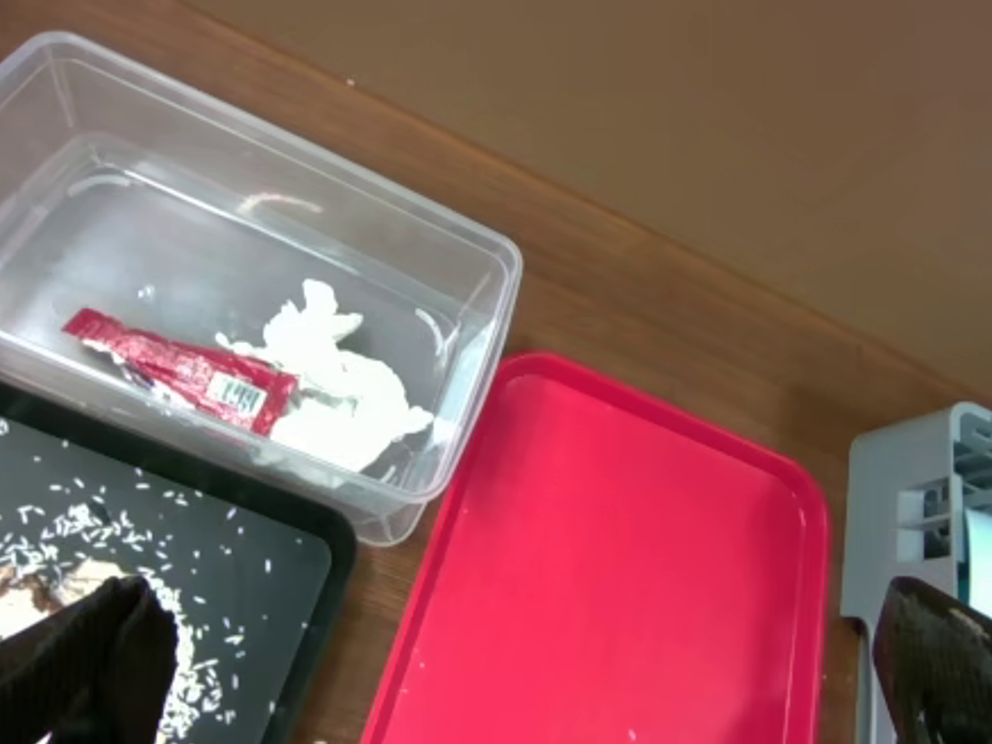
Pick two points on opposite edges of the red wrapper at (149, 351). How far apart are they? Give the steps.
Physical size ≈ 13.6 cm
Opposite edges: (72, 318), (283, 408)
Apparent size = √((283 - 72)² + (408 - 318)²) = 229 px
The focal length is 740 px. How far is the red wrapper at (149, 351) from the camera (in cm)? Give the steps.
Distance from the camera = focal length · physical size / apparent size = 740 · 13.6 / 229 = 43.9 cm
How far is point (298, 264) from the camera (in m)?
0.53
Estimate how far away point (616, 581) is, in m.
0.51
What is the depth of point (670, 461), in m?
0.57
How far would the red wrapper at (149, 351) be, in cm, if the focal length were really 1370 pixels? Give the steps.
Distance from the camera = focal length · physical size / apparent size = 1370 · 13.6 / 229 = 81.4 cm
